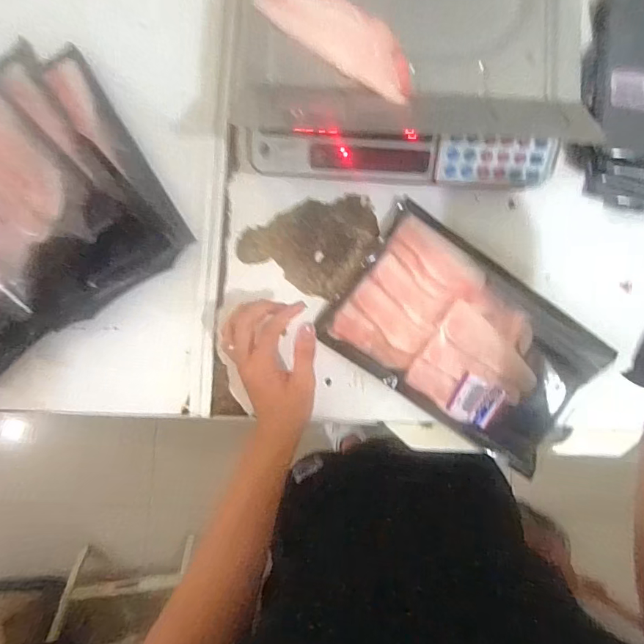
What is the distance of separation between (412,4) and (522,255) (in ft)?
1.018

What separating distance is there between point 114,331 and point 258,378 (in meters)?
0.201

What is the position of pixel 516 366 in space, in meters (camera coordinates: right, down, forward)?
(0.233, 0.053, 0.522)

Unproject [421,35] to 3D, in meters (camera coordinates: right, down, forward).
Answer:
(0.107, -0.307, 0.463)

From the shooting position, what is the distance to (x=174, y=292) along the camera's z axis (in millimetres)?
540

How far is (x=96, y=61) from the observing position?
0.552 meters

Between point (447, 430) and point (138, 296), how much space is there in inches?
15.84

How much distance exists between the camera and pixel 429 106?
463 mm

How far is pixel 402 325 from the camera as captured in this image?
505 mm

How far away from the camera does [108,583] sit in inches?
56.80

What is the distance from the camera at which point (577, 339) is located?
49.2 cm

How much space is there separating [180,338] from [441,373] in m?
0.307

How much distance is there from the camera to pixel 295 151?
19.78 inches

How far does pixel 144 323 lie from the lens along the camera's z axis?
1.789 ft

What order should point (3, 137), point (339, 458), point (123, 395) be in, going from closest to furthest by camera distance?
point (3, 137), point (123, 395), point (339, 458)

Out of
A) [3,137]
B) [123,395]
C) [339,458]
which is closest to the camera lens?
[3,137]

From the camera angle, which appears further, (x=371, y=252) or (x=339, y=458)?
(x=339, y=458)

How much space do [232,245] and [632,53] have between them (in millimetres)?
568

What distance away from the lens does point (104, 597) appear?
1411 mm

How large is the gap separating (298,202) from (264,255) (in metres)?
0.079

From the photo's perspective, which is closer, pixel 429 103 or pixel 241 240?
pixel 429 103

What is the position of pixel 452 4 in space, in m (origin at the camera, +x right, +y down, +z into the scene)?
(0.140, -0.340, 0.460)

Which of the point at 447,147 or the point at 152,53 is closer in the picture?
the point at 447,147
